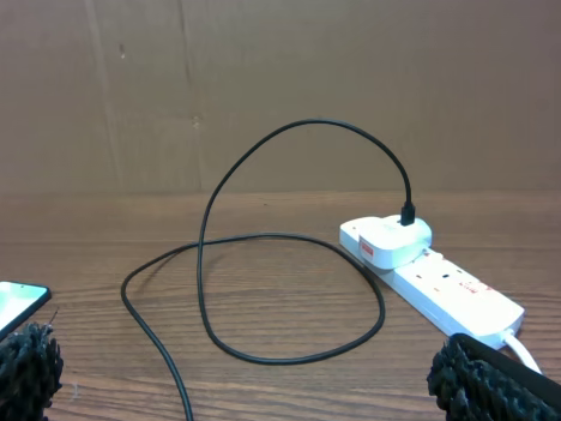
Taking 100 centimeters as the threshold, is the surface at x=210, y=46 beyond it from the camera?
Nope
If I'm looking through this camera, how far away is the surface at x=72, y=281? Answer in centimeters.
43.2
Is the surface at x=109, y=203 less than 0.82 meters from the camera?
Yep
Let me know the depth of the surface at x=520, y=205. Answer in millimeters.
563
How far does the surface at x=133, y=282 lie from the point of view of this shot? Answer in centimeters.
42.7
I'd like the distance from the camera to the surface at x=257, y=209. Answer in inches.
23.0
